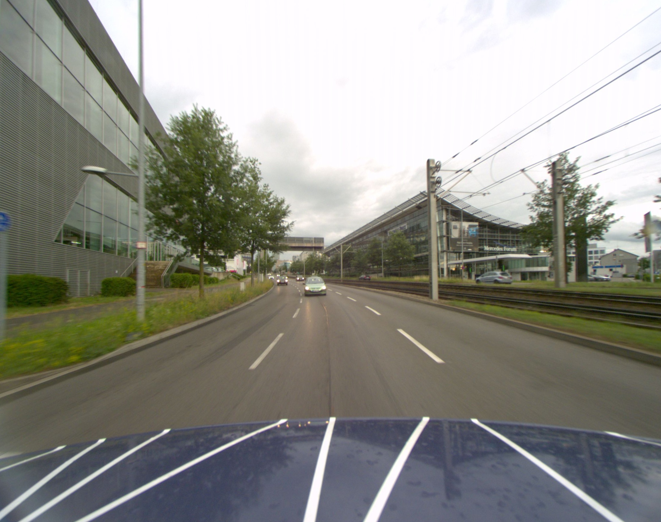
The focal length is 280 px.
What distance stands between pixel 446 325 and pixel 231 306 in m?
10.7

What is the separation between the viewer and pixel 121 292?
18288 millimetres

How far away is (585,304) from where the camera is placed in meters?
11.1

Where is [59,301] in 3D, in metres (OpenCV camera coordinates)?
(-12.51, 1.91, 12.80)

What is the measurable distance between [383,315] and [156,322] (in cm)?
796

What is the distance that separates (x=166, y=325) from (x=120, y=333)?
5.48 feet

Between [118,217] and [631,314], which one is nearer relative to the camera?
[631,314]

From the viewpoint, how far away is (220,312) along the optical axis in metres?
12.6

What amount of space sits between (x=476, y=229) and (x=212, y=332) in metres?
73.5

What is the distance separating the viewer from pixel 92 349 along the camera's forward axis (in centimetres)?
586

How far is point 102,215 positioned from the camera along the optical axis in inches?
942

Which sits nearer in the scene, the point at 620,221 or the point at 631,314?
the point at 631,314

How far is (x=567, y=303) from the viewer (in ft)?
38.3

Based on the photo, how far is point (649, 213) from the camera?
99.6ft

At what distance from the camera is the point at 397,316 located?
10.7 meters

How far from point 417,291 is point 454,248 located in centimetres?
5090

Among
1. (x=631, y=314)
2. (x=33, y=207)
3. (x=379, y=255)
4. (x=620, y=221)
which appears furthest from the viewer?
(x=379, y=255)

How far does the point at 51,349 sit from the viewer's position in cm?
564

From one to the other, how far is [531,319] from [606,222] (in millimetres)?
25889

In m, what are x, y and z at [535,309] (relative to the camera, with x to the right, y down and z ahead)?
(8.74, 2.08, 11.54)

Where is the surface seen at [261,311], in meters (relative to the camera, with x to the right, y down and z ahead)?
(-3.47, 2.58, 13.86)

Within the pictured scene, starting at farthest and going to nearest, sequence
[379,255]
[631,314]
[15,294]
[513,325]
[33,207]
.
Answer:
[379,255] → [33,207] → [15,294] → [631,314] → [513,325]

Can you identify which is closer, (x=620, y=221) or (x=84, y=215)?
(x=84, y=215)
